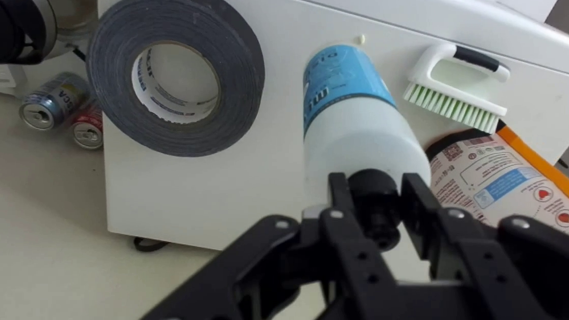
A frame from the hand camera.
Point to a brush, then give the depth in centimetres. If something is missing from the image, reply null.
column 452, row 105, 36 cm

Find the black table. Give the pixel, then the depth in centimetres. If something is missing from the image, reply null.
null

